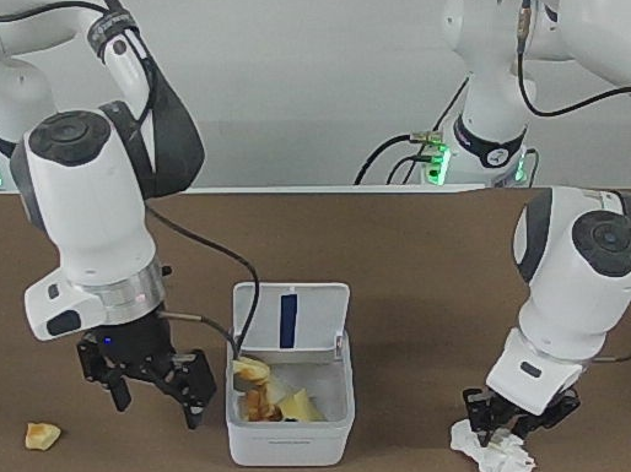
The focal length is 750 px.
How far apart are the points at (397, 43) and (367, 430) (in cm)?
112.3
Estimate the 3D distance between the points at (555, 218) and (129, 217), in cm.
41.5
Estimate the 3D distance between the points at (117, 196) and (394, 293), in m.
0.590
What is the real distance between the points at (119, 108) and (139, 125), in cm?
3.0
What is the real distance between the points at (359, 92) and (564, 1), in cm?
111.7
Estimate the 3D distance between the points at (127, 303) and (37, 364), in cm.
40.3
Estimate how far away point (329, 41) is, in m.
1.740
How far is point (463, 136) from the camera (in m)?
1.328
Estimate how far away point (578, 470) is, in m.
0.955
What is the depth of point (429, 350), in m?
1.066
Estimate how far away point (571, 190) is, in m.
0.769
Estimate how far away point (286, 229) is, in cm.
119.8
